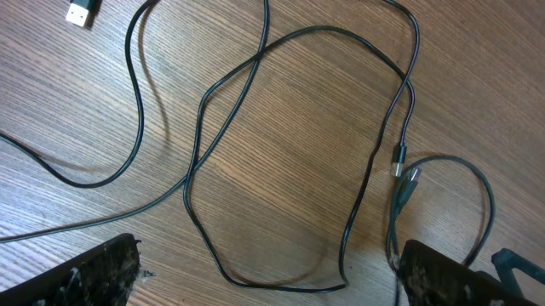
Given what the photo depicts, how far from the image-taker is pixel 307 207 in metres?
0.260

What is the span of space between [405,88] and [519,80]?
0.130 m

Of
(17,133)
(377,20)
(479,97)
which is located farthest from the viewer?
(479,97)

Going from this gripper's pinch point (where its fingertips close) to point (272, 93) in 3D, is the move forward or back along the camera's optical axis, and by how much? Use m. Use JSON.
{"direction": "forward", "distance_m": 0.145}

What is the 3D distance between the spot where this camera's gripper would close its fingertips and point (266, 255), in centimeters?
17.5

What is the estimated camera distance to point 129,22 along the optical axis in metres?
0.215

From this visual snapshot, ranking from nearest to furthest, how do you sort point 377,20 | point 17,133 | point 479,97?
point 17,133
point 377,20
point 479,97

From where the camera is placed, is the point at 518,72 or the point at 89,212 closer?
the point at 89,212

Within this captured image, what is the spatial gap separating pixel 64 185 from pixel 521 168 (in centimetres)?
44.4

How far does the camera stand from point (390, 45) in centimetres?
25.3

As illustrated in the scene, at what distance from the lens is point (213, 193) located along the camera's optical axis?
24.3cm

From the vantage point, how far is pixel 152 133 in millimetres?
228

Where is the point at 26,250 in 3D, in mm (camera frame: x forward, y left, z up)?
(223, 201, -79)

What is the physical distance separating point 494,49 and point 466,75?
3.9 cm

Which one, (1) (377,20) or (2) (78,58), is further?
(1) (377,20)

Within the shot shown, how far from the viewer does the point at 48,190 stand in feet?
0.722

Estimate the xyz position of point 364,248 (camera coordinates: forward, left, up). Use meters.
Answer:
(0.275, -0.091, -0.095)

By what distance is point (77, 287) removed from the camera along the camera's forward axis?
0.067 metres

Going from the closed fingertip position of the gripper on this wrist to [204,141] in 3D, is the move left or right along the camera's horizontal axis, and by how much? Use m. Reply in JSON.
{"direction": "left", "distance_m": 0.057}

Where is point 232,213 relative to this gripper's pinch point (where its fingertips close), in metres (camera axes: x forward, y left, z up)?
(0.153, 0.035, -0.020)

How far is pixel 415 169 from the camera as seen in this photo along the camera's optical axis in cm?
26.9

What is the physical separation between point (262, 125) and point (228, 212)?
0.272 ft

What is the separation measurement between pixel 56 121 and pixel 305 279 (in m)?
0.256

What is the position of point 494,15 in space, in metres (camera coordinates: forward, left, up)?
(0.267, -0.216, 0.136)

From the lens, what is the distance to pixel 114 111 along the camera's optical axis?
221 millimetres

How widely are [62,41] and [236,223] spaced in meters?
0.201

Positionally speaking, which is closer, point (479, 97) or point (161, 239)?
point (161, 239)
